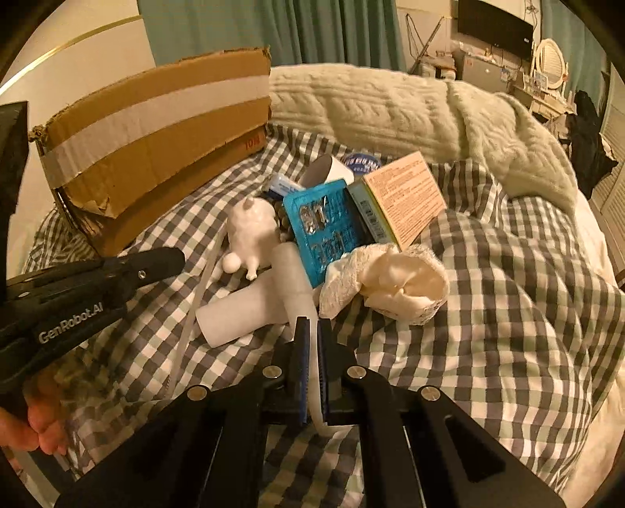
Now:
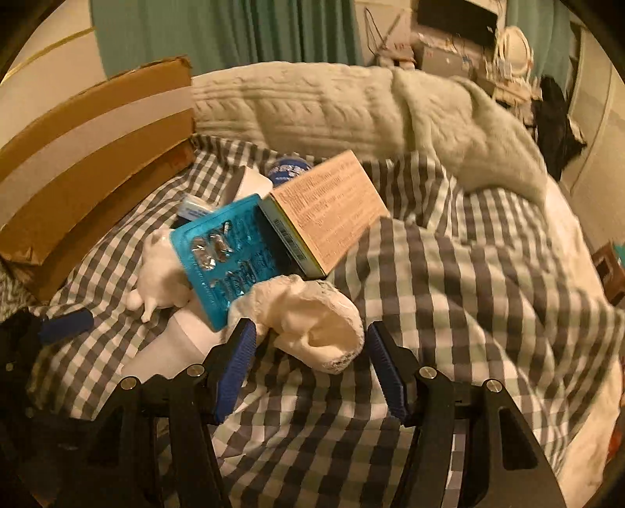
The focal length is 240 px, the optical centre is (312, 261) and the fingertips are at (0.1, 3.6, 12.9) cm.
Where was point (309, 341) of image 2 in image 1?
[404, 292]
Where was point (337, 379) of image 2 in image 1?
[419, 334]
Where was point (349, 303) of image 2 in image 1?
[439, 262]
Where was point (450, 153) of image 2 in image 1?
[497, 162]
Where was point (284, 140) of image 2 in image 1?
[353, 136]
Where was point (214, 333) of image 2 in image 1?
[312, 289]
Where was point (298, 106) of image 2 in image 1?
[367, 108]
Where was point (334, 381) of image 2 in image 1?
[415, 338]
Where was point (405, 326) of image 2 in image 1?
[474, 290]
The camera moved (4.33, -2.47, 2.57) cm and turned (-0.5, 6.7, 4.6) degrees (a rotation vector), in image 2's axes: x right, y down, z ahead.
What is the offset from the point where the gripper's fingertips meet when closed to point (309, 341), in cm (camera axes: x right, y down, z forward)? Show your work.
Same point in image 1: (404, 292)
Lens distortion: too large to triangulate
Estimated depth ≈ 11.5 cm
Right of the camera ≈ -0.2 cm
Down from the camera ≈ 4.0 cm
From the fingertips = (right, down, depth) - fingertips = (-0.2, 4.0, 11.5) - (0.1, 3.6, 12.9) = (-0.3, 0.4, -1.4) cm
Between the fingers? yes
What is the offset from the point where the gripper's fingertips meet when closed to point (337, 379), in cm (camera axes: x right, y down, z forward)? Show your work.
Same point in image 1: (419, 334)
Lens distortion: large, but it mostly cancels out here
With the camera's turn undone = (419, 334) rotated by (0.5, -6.7, -4.6) degrees = (392, 321)
Disparity in y = 321 - 379 = -58 px
Pixels from centre = 321 - 261 = 60 px
Depth = (focal length × move down - pixels from centre × move ahead) / disparity = (240 × (-2.47) - 60 × 2.57) / (-58) = (-592.8 - 154.2) / (-58) = -747 / (-58) = 12.9 cm
Right of the camera ≈ 1.5 cm
Down from the camera ≈ 7.0 cm
From the fingertips = (right, down, depth) - fingertips = (1.5, 7.0, 12.9) - (0.1, 3.6, 12.9) = (1.4, 3.4, 0.0) cm
Between the fingers? no
